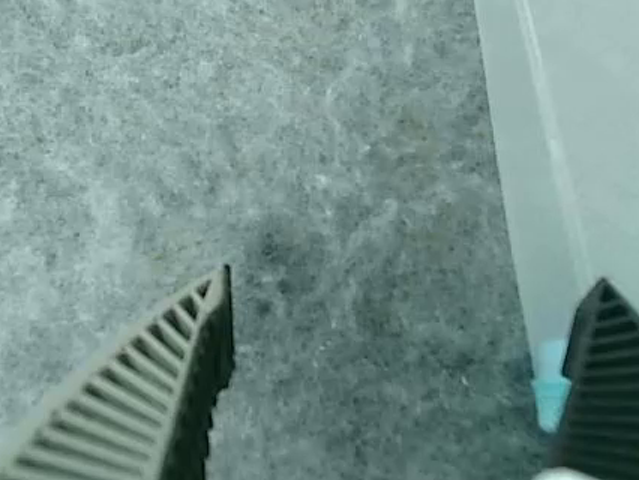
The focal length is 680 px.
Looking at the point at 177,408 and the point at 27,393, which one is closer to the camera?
the point at 177,408

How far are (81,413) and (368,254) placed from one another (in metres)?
0.087

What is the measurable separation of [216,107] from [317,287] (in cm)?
5.3

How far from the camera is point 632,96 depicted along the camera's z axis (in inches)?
6.09

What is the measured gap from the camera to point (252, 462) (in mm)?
162

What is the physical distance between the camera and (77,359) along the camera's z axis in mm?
166

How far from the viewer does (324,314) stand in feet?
0.548

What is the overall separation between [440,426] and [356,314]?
1.28 inches

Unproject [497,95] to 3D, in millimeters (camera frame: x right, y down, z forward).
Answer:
(46, -37, 174)

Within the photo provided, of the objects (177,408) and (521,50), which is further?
(521,50)

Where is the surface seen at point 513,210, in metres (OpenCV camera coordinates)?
(0.048, -0.007, 0.169)

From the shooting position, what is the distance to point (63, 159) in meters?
0.172

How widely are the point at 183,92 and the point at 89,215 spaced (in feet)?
0.131

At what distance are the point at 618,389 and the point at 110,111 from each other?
13.5 centimetres

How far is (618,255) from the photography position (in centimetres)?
15.1

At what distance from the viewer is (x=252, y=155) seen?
0.565ft

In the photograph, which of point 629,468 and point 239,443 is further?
point 239,443

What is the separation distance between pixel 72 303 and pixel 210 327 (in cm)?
6.7

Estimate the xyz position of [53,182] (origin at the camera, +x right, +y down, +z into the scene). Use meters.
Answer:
(-0.068, -0.015, 0.172)

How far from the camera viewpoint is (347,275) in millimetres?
168

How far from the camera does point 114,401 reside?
9.9cm
